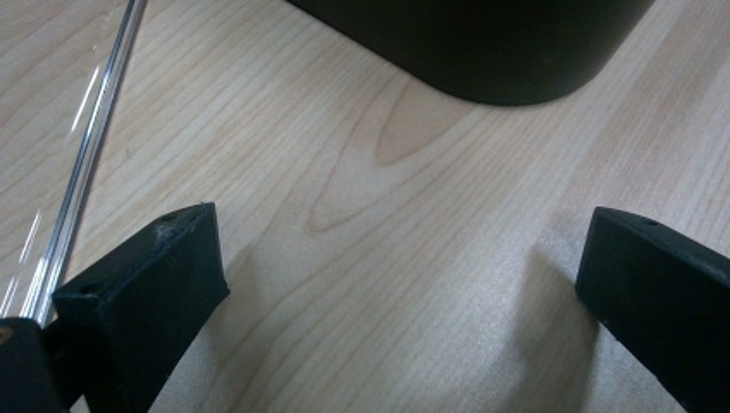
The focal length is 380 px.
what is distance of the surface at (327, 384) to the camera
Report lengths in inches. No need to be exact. about 3 in
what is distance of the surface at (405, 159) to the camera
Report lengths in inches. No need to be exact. about 4 in
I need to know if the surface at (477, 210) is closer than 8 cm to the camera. no
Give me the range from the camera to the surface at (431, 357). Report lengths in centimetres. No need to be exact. about 9 cm
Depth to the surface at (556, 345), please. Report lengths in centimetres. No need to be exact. about 9 cm
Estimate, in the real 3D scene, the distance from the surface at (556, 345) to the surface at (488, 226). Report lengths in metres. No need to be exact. about 0.03 m
